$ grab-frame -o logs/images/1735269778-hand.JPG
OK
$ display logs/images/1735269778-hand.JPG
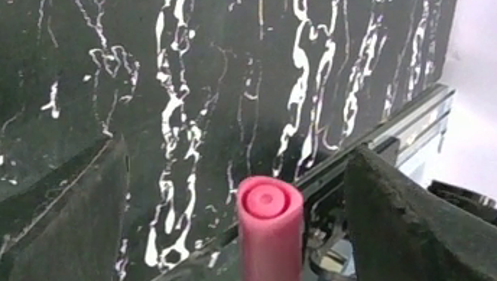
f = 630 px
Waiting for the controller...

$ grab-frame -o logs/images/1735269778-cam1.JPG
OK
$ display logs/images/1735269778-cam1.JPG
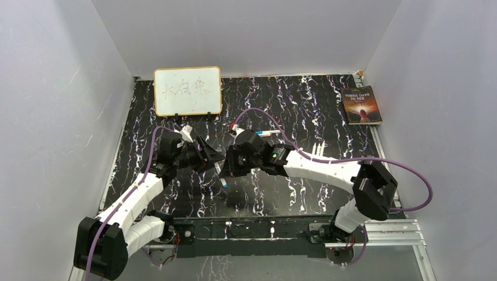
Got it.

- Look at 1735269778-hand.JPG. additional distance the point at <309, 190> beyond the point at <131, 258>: 0.177 m.
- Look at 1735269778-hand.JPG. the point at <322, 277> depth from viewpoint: 0.607 m.
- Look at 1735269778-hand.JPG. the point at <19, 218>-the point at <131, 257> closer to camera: The point at <19, 218>.
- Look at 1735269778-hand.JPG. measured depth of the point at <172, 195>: 0.358 m.
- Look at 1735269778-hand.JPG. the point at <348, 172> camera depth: 0.143 m.
